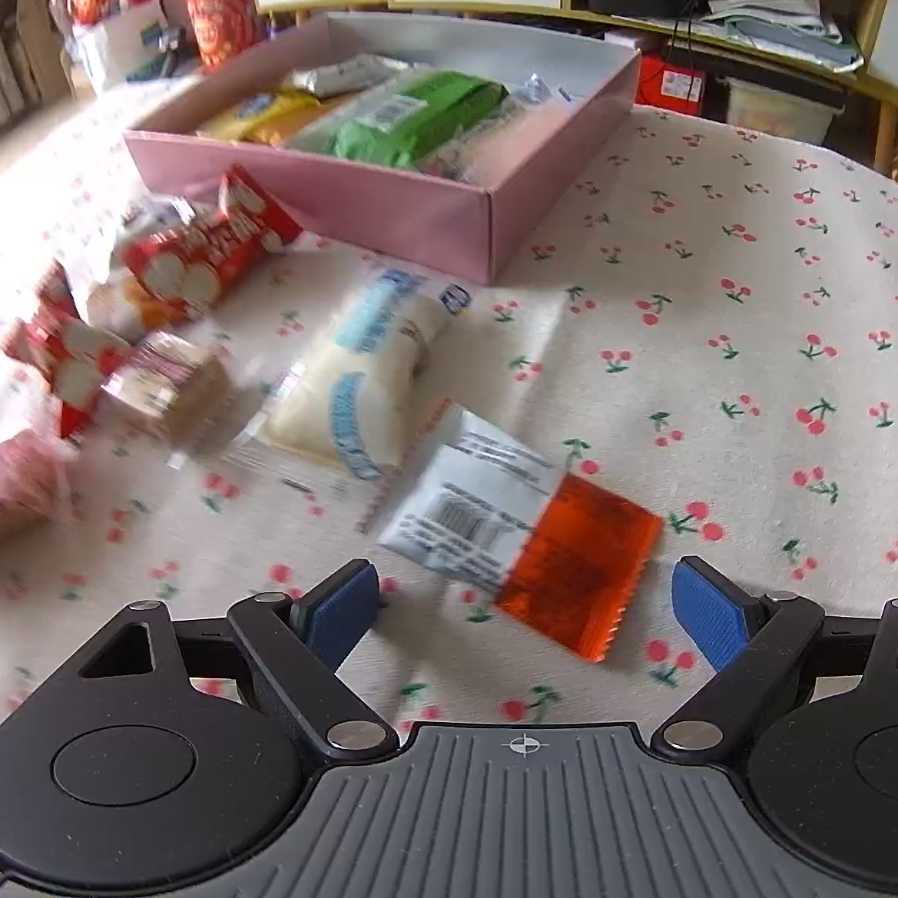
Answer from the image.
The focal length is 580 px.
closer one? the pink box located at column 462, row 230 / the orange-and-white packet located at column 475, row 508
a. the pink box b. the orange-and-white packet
b

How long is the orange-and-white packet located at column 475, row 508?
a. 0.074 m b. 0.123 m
a

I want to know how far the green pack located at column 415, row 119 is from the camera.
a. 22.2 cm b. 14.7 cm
a

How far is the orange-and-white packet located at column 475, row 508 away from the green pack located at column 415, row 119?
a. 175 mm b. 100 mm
a

